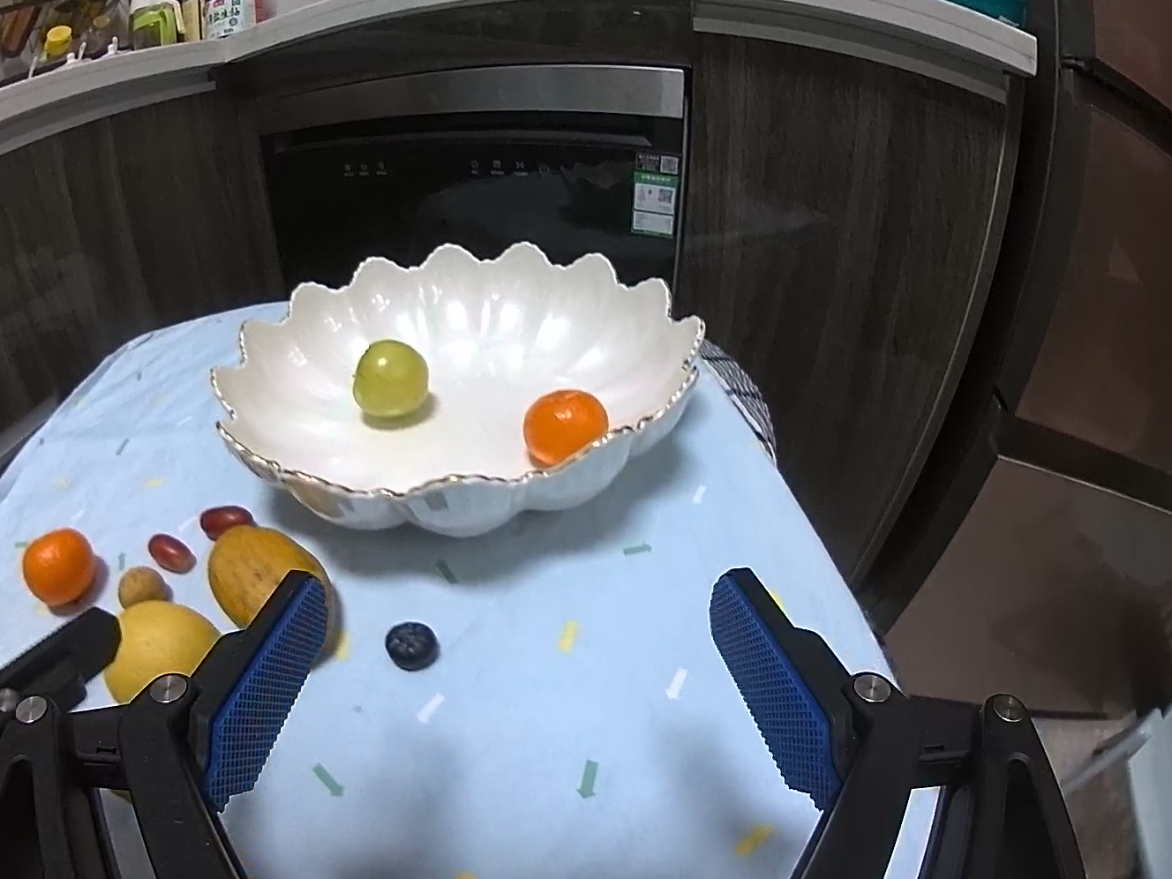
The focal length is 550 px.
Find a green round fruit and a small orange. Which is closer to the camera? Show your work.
Green round fruit: at (389, 379), depth ≈ 31.0 cm
Small orange: at (566, 419), depth ≈ 27.4 cm
Compare the depths: 27.4 < 31.0
Closer to the camera: small orange
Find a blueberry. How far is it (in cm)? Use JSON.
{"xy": [409, 642], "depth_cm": 20.3}
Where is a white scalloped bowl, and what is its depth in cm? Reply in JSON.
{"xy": [512, 328], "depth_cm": 40.6}
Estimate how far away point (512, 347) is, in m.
0.40
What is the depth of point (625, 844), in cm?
13.9
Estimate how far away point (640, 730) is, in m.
0.18
